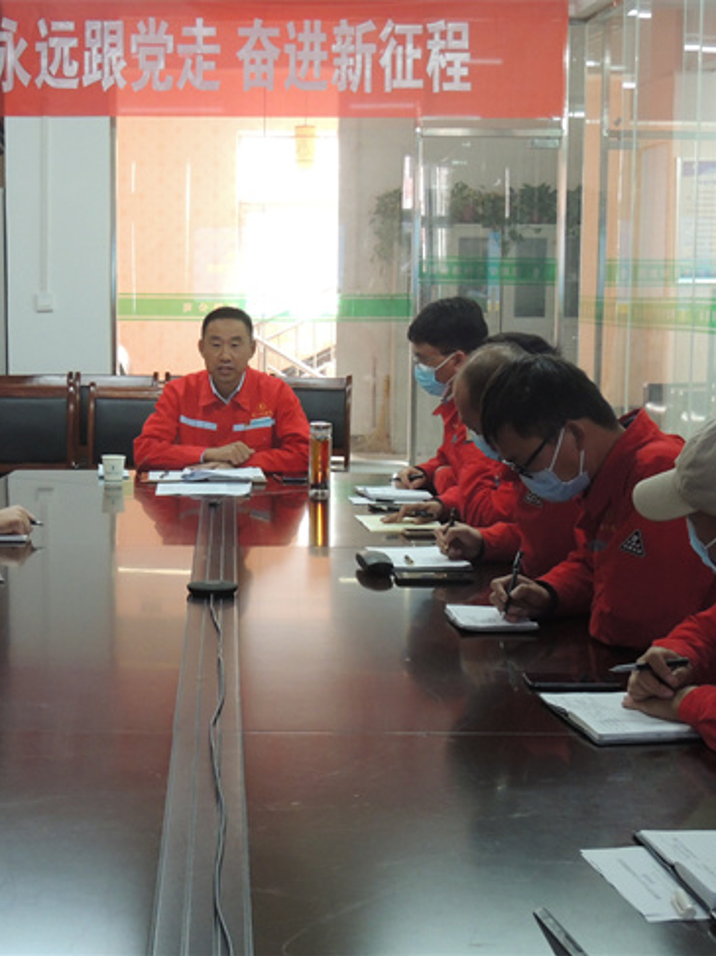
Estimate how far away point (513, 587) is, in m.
3.365
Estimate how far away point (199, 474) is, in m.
5.853
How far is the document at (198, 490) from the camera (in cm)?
540.1
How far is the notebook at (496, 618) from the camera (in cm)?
335.4
